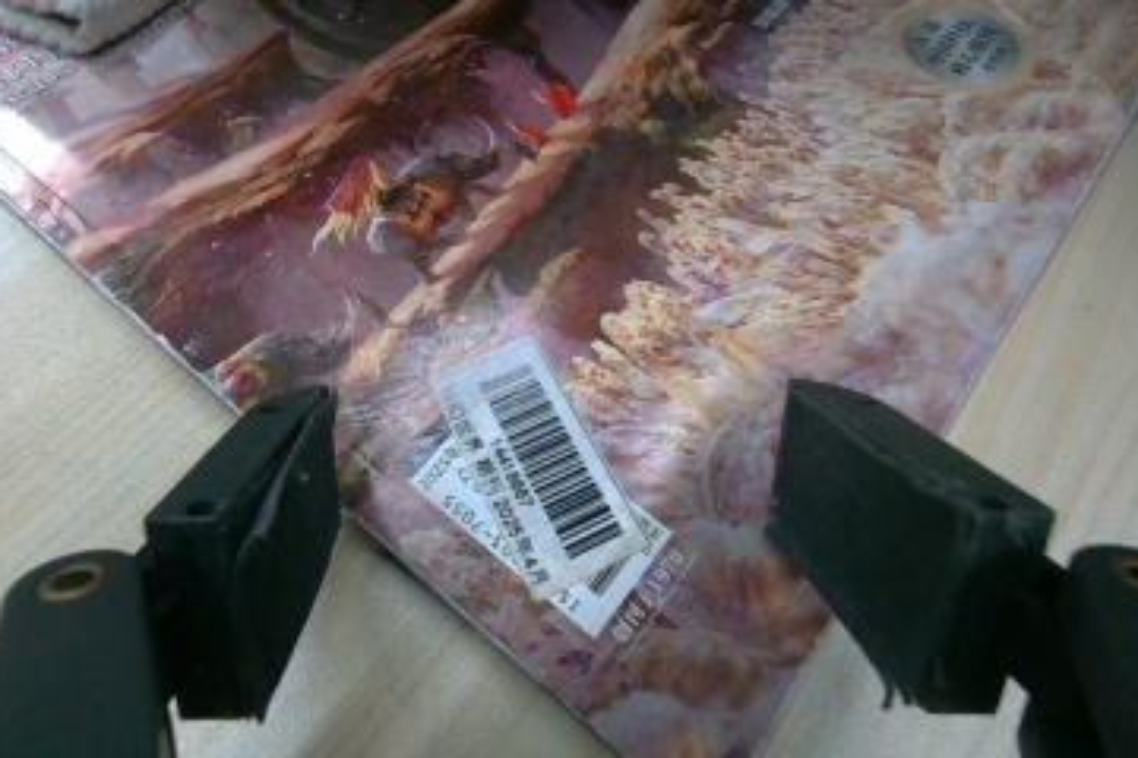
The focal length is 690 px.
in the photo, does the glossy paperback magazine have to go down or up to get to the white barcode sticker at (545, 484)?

Down.

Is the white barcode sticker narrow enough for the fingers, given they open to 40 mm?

Yes.

